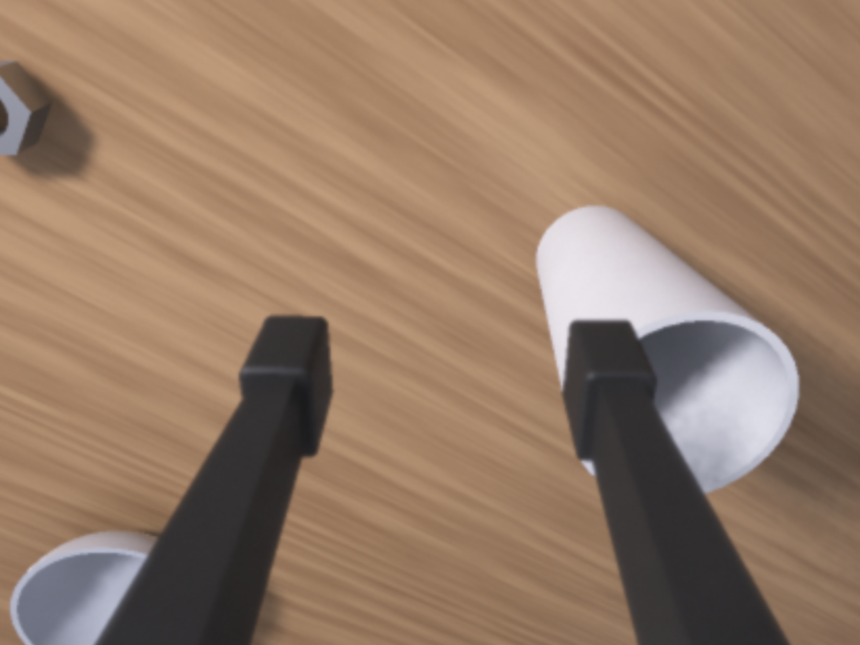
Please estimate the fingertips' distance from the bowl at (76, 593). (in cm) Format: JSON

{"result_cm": 36.2}

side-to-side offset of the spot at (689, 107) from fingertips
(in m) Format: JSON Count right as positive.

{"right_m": 0.100}

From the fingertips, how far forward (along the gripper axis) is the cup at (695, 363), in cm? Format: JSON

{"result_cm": 12.1}

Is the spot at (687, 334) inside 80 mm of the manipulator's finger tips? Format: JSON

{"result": false}

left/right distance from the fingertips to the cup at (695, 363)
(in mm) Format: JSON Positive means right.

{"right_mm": 92}

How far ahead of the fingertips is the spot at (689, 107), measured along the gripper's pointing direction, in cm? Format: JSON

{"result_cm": 18.9}

